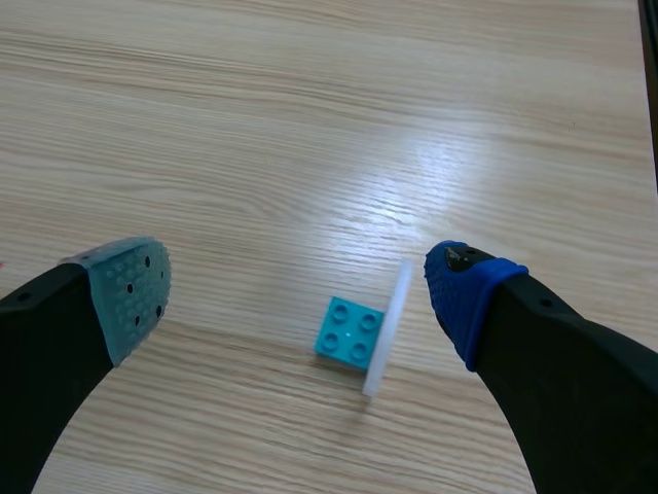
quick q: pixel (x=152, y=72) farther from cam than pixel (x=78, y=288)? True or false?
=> True.
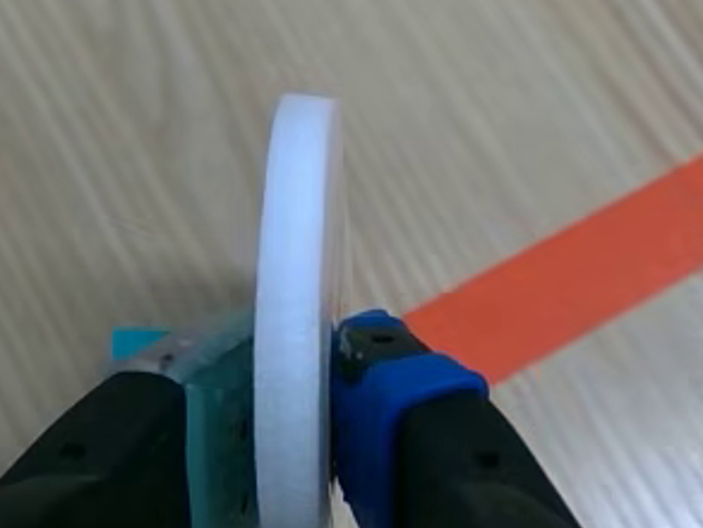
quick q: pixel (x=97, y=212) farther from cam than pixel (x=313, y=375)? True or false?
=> True.
